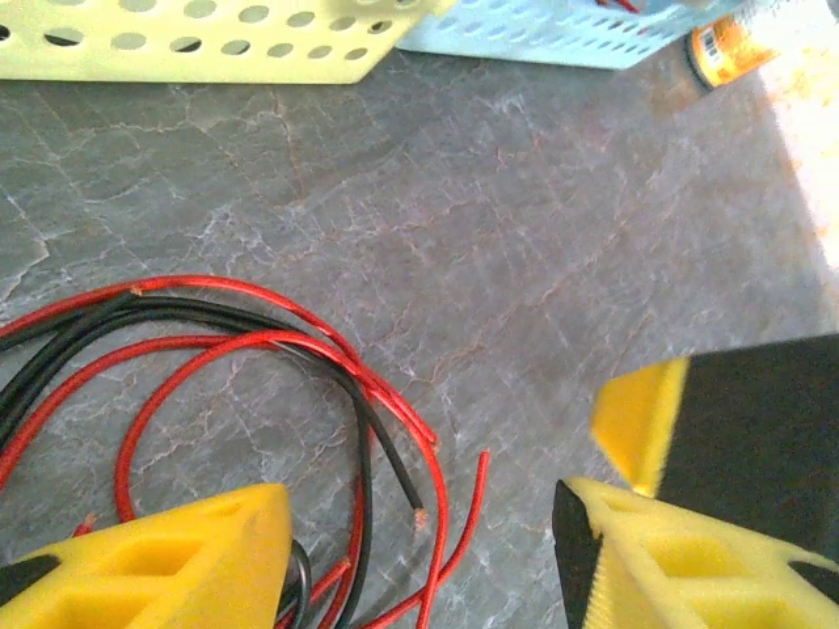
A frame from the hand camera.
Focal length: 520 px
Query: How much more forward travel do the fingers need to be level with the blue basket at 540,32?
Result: 20.0 cm
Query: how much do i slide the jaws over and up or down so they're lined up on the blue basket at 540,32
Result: right 5.4 cm and up 8.7 cm
